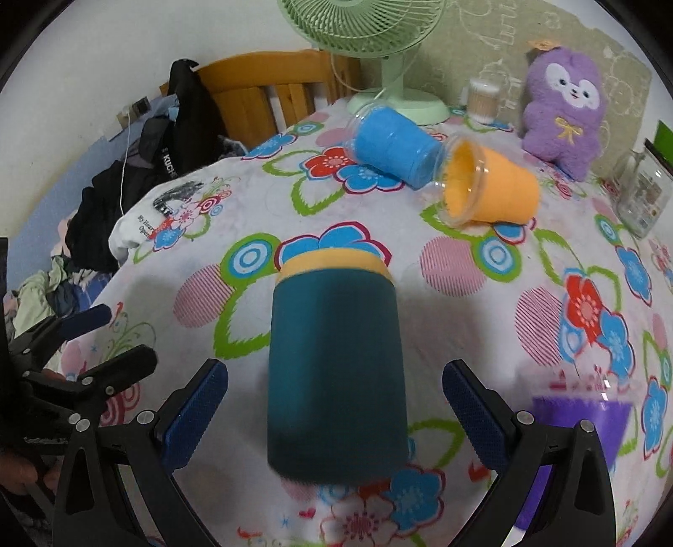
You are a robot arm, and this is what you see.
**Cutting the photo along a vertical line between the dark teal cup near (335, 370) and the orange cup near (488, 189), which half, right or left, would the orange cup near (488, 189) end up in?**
Right

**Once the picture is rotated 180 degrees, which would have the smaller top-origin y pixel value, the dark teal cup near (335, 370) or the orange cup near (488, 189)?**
The dark teal cup

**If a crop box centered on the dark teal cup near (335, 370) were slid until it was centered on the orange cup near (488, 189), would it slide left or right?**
Right

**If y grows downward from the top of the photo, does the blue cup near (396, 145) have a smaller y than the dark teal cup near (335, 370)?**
Yes

